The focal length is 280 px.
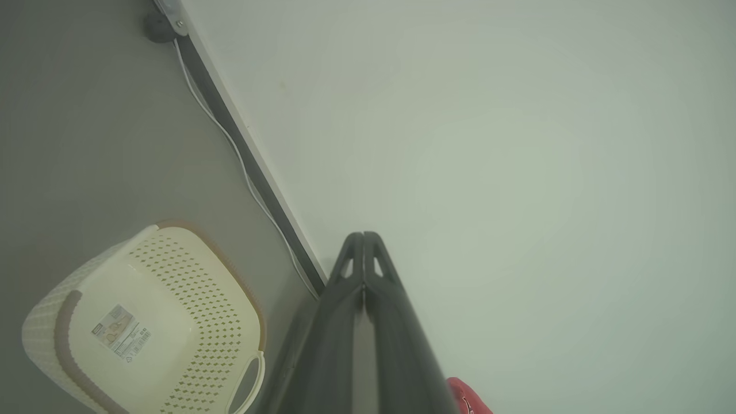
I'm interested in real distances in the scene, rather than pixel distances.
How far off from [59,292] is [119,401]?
0.694ft

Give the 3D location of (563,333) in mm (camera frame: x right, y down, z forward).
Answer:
(691, 410, 989)

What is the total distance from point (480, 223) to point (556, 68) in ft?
1.35

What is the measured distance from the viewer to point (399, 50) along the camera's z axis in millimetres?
609

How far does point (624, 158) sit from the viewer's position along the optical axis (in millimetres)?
654

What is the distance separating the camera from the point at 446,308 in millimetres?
1026

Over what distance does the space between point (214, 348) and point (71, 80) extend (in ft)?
1.73

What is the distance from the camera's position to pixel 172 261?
1.545 ft

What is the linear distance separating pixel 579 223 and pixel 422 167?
0.46m

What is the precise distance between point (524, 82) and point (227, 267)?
0.71 metres

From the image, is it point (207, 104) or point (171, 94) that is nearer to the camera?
point (171, 94)

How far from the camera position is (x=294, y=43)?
0.63 metres

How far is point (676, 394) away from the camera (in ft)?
3.47

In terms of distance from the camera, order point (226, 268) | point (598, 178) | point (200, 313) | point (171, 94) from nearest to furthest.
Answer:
1. point (226, 268)
2. point (200, 313)
3. point (171, 94)
4. point (598, 178)

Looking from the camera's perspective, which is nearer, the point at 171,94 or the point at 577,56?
the point at 577,56

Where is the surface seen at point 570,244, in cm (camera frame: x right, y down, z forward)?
(57.4, 7.2, 80.0)

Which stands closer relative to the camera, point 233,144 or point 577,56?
point 577,56

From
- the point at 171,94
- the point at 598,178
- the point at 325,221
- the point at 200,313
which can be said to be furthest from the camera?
the point at 325,221

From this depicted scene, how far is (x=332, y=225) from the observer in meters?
0.90

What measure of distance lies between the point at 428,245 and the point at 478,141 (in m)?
0.34

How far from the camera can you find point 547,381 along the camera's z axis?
117.0cm

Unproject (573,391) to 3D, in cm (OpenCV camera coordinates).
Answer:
(88.1, 74.9, 117.9)

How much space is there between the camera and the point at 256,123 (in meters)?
0.75
